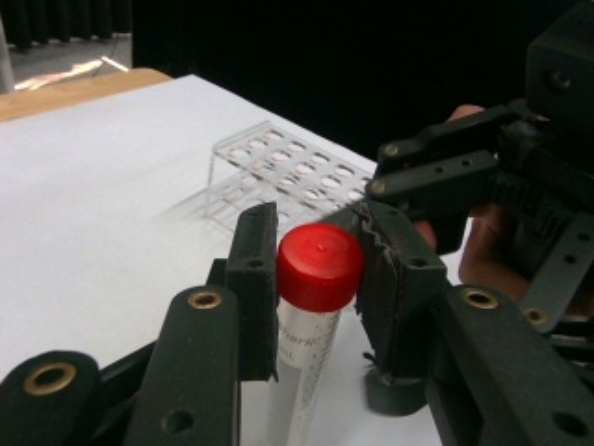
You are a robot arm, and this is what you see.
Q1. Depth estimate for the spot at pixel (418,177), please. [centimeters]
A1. ~15.4 cm

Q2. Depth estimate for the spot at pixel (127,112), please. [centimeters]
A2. ~47.5 cm

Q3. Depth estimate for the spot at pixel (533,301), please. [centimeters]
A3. ~10.3 cm

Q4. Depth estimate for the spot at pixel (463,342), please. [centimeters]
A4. ~6.3 cm

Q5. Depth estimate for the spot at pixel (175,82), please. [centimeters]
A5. ~57.3 cm

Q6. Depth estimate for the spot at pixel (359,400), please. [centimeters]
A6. ~25.6 cm

